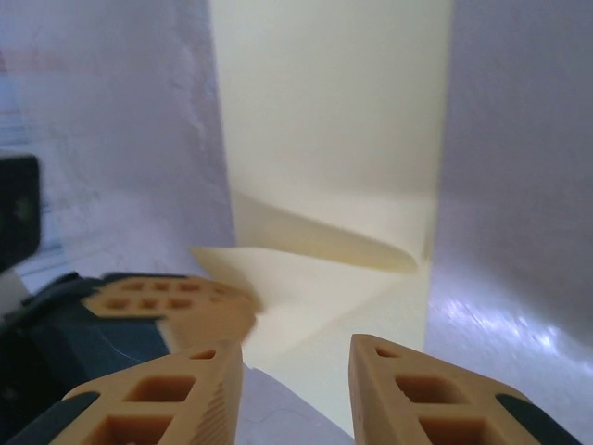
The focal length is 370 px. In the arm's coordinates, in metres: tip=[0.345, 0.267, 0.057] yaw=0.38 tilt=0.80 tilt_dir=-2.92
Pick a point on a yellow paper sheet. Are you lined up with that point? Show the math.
Yellow paper sheet: at (332, 85)
Going straight down, the gripper lands at: (392, 288)
Error right in the picture ≈ -0.027 m
Error up in the picture ≈ 0.065 m
Picture right, in the arm's axes = (cos(yaw), sin(yaw)) = (cos(0.38), sin(0.38)) = (0.929, 0.371)
Picture up, in the arm's axes = (-sin(yaw), cos(yaw)) = (-0.371, 0.929)
Move = error right × picture right + error up × picture up = -0.027 × (0.929, 0.371) + 0.065 × (-0.371, 0.929) = (-0.049, 0.050) m
Target = tip + move = (0.345, 0.267) + (-0.049, 0.050) = (0.296, 0.317) m
Length of the move = √((-0.049)² + 0.050²) = 0.070 m
Lined up (within 0.02 m)? 0.070 ≥ 0.02, so no
